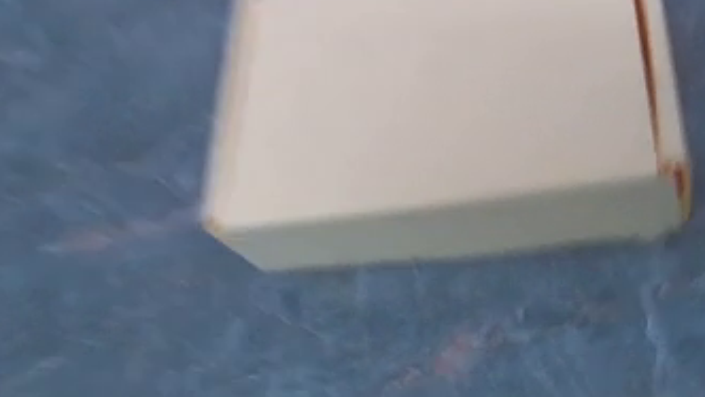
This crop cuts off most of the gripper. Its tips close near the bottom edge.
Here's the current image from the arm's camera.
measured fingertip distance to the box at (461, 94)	18.5 cm.
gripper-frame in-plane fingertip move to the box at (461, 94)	Right by 2.2 cm / down by 5.2 cm.
